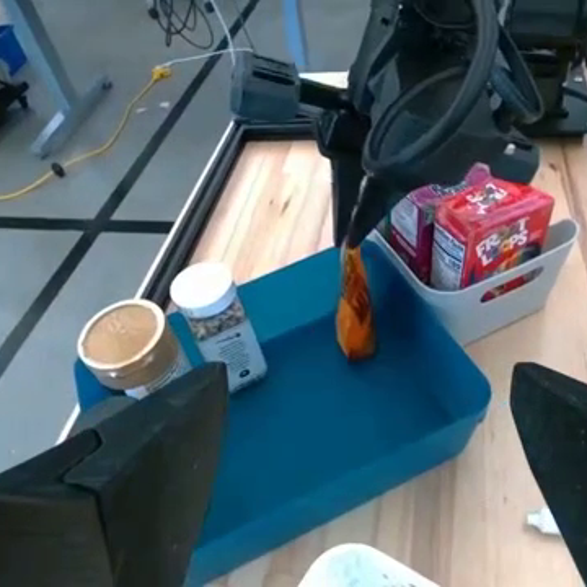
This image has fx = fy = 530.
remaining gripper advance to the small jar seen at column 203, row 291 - 25.1 cm
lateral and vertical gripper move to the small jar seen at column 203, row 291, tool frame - 9.6 cm left, 6.5 cm down
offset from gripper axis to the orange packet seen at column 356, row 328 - 1.3 cm right, 10.9 cm down
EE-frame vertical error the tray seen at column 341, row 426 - 17.5 cm down
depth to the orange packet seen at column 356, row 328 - 41.6 cm
